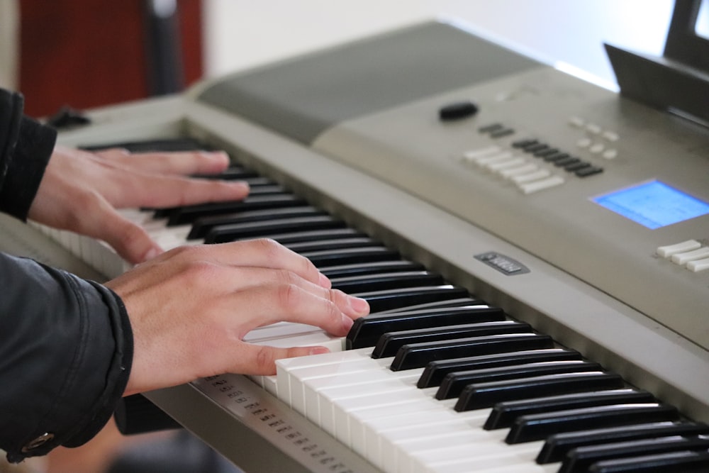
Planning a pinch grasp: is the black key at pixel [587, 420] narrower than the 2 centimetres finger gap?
yes
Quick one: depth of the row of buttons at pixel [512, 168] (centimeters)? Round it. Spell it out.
ninety-three centimetres
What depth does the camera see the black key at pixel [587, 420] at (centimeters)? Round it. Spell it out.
seventy-one centimetres
